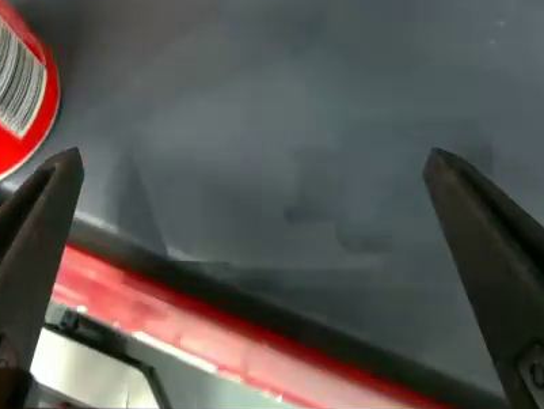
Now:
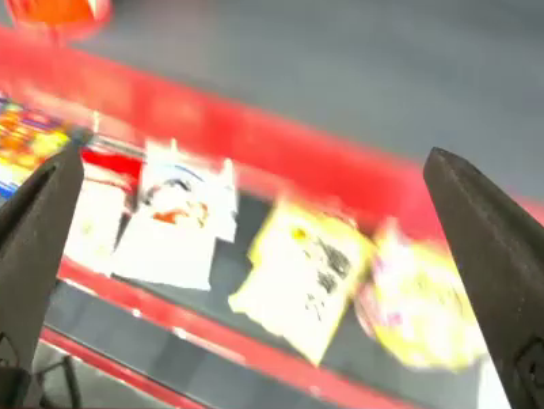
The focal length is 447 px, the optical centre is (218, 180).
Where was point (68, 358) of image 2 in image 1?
hidden
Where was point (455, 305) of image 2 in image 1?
hidden
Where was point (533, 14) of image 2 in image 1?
out of view
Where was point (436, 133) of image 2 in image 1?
out of view
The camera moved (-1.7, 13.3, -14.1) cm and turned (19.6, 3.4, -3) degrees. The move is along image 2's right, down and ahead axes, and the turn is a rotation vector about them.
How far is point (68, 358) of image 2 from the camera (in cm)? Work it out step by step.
Match in image 1: hidden, so can't triangulate
Estimated depth ~ 100.0 cm
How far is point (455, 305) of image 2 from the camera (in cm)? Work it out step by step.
Match in image 1: hidden, so can't triangulate
Estimated depth ~ 49.5 cm
